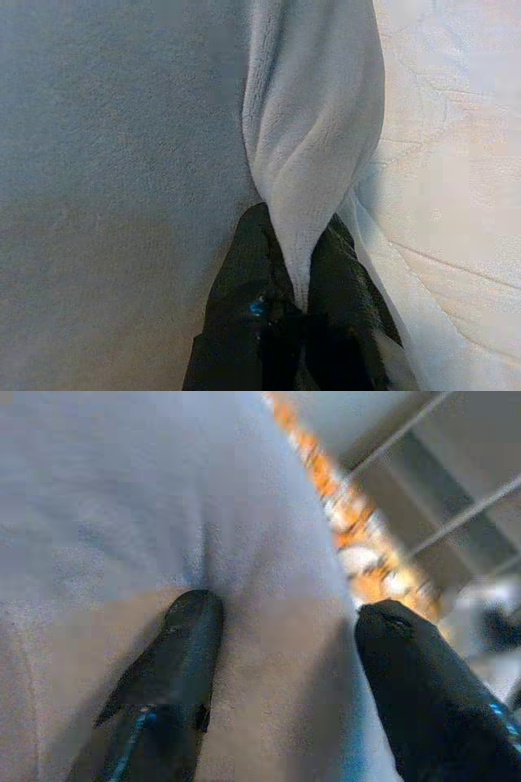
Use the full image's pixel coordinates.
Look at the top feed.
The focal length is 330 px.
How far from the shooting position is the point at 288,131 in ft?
0.287

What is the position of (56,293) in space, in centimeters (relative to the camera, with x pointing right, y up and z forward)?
(-4.7, -2.3, 7.6)

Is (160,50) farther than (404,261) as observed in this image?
No

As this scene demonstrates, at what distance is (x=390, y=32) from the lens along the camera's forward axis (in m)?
0.236

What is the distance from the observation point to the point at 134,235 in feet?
0.262

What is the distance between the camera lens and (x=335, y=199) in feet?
0.254

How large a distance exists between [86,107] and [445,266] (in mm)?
163

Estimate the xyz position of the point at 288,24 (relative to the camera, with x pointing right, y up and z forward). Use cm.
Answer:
(0.8, 4.7, 9.2)

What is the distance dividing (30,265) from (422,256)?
6.31 inches

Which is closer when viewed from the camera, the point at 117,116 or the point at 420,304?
the point at 117,116

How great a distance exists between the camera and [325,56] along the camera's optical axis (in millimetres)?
94

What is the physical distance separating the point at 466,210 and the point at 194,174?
147mm

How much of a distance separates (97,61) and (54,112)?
0.015 metres

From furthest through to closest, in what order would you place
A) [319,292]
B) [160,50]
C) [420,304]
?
[420,304]
[160,50]
[319,292]

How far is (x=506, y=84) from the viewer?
19.4 cm

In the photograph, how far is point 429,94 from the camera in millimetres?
205

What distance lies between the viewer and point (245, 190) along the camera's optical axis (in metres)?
0.092

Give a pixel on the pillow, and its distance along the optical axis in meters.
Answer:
(314, 122), 0.088 meters
